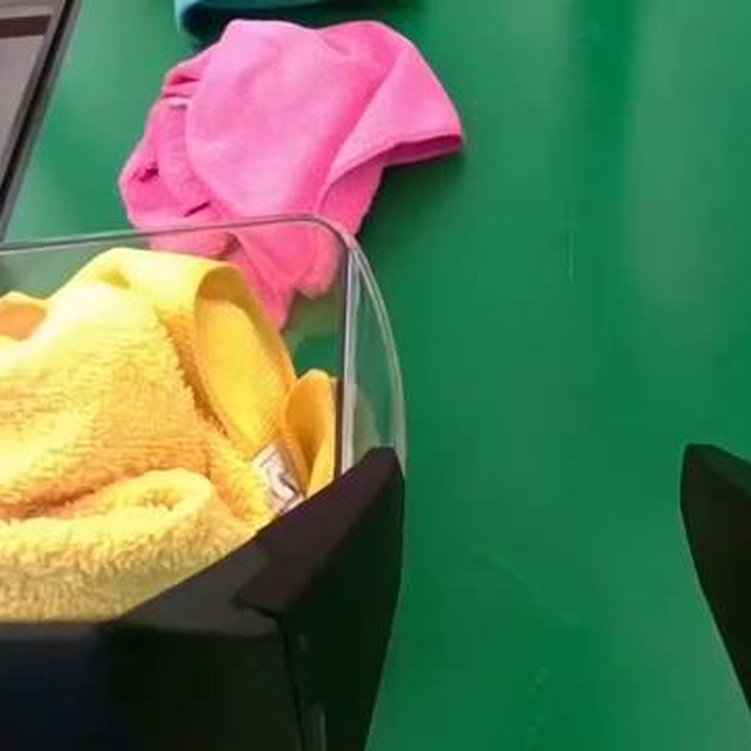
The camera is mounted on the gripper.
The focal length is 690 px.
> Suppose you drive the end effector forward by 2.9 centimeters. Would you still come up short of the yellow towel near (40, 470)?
Yes.
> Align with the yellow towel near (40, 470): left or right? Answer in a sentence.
To reach the yellow towel near (40, 470), the hand has to go left.
